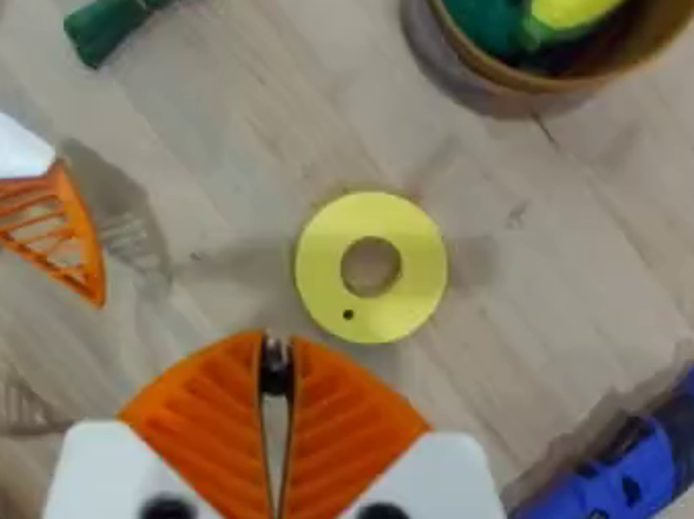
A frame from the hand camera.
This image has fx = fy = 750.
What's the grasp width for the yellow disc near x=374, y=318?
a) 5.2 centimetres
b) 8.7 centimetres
b) 8.7 centimetres
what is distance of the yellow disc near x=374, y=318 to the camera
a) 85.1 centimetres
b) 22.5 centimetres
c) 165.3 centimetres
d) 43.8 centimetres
d) 43.8 centimetres
